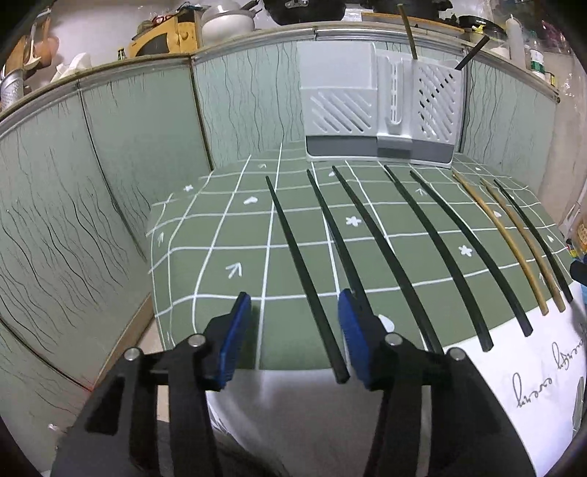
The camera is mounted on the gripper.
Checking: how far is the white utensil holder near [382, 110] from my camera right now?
25.3 cm
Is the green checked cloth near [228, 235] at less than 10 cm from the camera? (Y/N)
N
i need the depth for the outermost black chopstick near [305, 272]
15.6 cm
